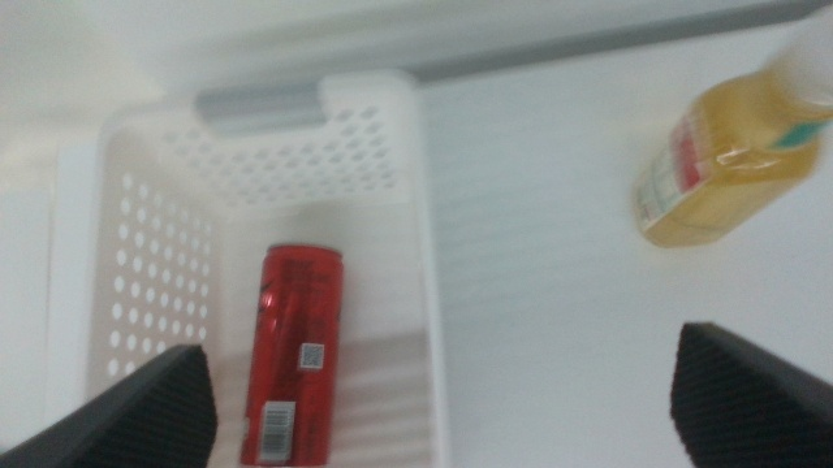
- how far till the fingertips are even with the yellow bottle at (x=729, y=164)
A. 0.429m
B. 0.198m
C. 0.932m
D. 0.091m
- B
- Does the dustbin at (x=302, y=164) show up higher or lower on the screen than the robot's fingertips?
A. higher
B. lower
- A
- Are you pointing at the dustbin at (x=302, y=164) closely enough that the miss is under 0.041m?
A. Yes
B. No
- B
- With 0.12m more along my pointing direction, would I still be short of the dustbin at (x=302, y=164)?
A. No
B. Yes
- B
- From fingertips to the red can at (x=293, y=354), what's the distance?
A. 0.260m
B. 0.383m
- A
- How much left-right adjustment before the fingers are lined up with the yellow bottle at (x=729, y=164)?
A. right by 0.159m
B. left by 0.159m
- A
